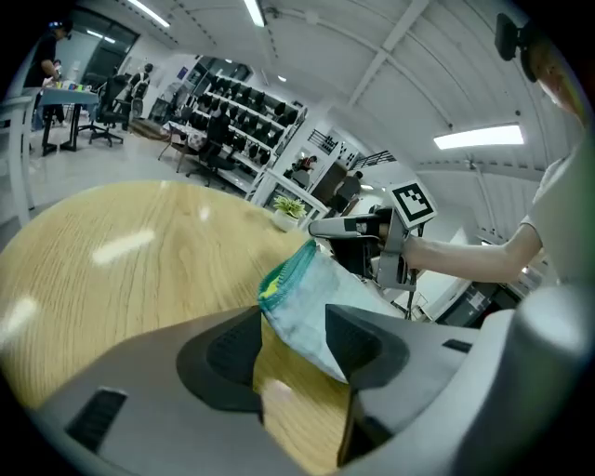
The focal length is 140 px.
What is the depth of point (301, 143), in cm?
256.9
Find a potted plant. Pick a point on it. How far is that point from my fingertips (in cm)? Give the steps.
Where the fingertips would meet: pixel (305, 302), depth: about 11.0 cm
Potted plant: pixel (288, 214), depth: about 31.3 cm
Forward = object depth - fingertip depth = 31.3 - 11.0 = 20.3 cm
Right of the fingertips: about -2.4 cm
Down from the fingertips: about -10.7 cm
Straight-line distance = sqrt(forward^2 + right^2 + down^2) = sqrt(20.3^2 + (-2.4)^2 + (-10.7)^2) = 23.1 cm
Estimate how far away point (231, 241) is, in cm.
18.9
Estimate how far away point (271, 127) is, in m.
2.059
